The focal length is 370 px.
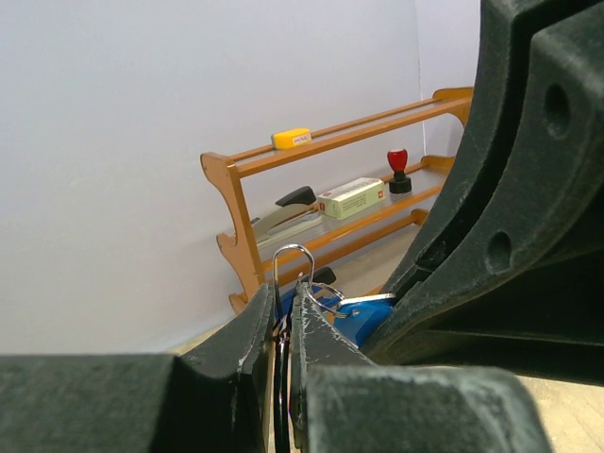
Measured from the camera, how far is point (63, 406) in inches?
1.16

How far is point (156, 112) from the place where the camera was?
1.829 feet

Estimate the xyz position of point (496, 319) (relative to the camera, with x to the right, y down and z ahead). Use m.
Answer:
(0.054, 0.026, 0.104)

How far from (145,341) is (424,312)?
634 millimetres

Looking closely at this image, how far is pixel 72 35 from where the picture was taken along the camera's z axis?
48.3 cm

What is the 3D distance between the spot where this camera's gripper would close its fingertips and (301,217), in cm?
45.3

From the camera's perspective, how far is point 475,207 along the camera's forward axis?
0.304ft

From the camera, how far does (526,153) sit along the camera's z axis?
66 millimetres

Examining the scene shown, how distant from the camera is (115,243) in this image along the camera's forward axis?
1.873ft

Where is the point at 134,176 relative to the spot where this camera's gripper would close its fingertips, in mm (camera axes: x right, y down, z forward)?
(-257, -108, 415)

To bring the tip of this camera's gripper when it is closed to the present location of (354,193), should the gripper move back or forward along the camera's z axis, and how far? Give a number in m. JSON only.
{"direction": "forward", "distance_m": 0.458}

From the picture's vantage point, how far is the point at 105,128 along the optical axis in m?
0.528

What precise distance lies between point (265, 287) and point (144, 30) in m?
0.540

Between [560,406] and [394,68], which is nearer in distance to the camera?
[560,406]

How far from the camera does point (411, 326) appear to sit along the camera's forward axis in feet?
0.358

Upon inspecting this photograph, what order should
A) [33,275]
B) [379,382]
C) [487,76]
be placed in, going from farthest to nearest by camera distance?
[33,275] > [487,76] > [379,382]

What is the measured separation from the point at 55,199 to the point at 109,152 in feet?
0.329

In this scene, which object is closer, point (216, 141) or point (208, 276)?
point (216, 141)

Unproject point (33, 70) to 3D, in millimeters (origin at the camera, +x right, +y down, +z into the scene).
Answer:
(-355, -207, 472)

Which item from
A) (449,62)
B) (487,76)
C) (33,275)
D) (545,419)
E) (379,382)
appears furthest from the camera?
(449,62)

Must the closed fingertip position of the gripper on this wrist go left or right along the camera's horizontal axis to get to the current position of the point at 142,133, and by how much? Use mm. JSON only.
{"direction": "left", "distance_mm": 241}

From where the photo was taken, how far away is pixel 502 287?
9.7 centimetres

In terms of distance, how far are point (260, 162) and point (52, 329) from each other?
41.6 centimetres

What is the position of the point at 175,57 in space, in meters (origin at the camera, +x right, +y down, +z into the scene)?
(-0.200, -0.262, 0.553)

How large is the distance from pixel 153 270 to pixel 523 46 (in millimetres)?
626

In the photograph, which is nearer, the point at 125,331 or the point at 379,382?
the point at 379,382

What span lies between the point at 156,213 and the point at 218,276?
0.161 metres
